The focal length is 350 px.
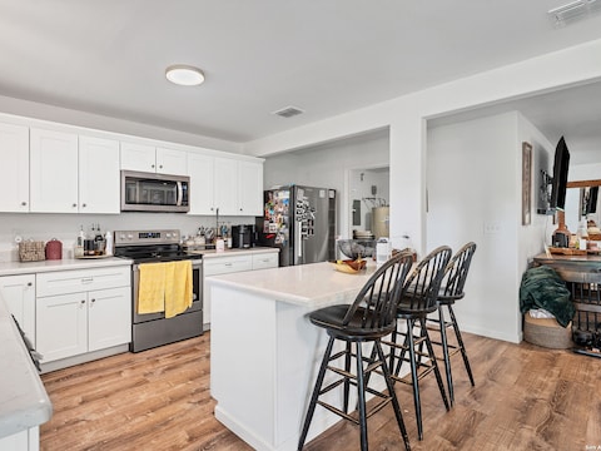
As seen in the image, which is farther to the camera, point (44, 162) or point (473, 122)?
point (473, 122)

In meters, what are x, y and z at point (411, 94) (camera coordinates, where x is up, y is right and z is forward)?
(1.19, 0.99, 3.30)

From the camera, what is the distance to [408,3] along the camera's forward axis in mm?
1984

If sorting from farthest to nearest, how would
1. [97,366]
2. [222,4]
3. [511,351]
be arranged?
[511,351]
[97,366]
[222,4]

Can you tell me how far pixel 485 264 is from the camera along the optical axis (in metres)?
3.99

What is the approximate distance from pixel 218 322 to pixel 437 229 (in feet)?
10.2

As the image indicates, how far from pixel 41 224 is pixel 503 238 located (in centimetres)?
467

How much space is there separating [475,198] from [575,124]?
5.33 ft

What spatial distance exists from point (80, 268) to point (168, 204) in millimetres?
1201

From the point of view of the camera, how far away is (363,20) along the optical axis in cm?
213

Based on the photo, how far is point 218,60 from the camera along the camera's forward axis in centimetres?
256

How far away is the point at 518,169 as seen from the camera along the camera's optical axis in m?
3.80

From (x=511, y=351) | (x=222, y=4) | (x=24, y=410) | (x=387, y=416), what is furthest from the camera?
(x=511, y=351)

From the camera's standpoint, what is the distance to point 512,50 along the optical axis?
2.56 metres

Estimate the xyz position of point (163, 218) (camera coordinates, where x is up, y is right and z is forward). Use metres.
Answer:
(0.08, -1.66, 4.15)

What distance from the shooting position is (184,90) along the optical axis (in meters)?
3.09

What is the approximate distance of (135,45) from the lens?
2.30 m

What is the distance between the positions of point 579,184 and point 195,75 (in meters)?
7.70

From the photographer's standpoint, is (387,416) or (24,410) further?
(387,416)

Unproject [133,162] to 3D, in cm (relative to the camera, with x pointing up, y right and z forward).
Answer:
(67, -177, 361)

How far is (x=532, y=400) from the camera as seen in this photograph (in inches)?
101

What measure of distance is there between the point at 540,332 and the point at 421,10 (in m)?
3.22

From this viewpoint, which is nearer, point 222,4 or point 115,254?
point 222,4
